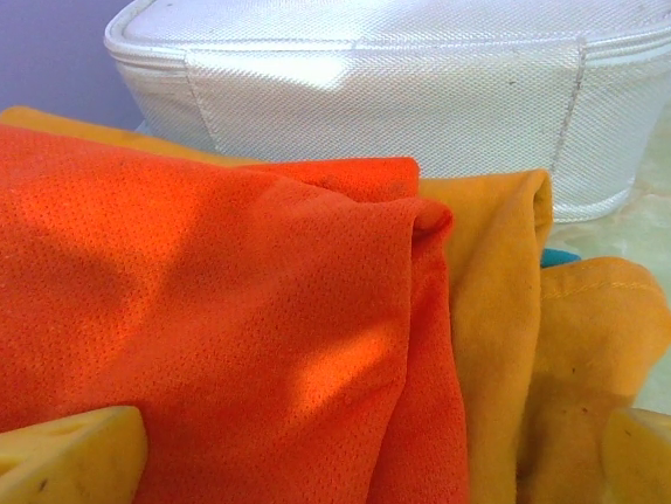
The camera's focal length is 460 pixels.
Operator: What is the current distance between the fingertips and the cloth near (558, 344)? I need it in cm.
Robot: 5.1cm
